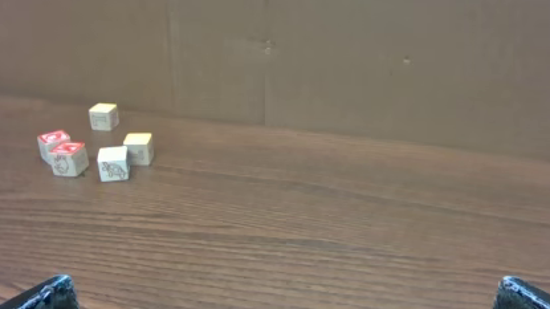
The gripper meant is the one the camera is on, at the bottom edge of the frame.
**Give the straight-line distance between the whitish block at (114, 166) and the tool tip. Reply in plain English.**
roughly 43 cm

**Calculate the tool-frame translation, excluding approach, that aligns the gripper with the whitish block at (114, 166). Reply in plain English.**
The gripper should go 19 cm to the left and 15 cm down.

